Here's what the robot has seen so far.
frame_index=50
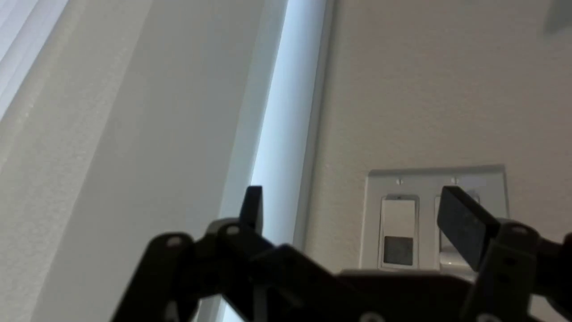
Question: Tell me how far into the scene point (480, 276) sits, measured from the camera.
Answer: 8.5 cm

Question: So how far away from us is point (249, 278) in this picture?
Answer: 9.8 cm

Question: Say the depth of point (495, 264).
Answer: 9.0 cm

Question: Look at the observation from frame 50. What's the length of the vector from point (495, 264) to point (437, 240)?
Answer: 19.6 cm

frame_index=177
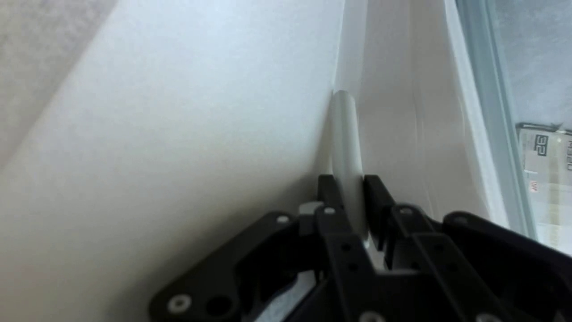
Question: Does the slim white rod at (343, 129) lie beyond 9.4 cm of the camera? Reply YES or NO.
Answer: YES

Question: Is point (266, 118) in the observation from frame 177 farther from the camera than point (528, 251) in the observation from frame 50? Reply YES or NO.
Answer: YES

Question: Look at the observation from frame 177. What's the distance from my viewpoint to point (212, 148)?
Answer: 12.7 cm

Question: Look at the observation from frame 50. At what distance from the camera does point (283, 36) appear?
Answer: 40.1 cm

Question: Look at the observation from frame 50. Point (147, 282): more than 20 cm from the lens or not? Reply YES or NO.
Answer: NO

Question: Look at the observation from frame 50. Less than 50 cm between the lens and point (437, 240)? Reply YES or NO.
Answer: YES

